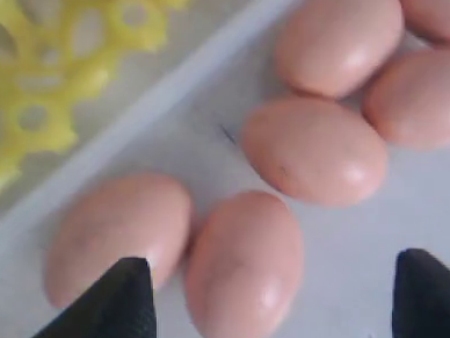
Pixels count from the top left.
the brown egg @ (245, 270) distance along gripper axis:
68 mm
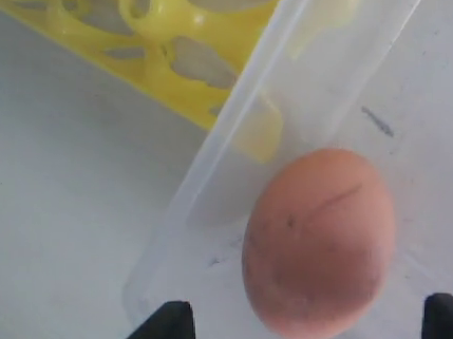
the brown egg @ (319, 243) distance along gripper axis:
25 mm
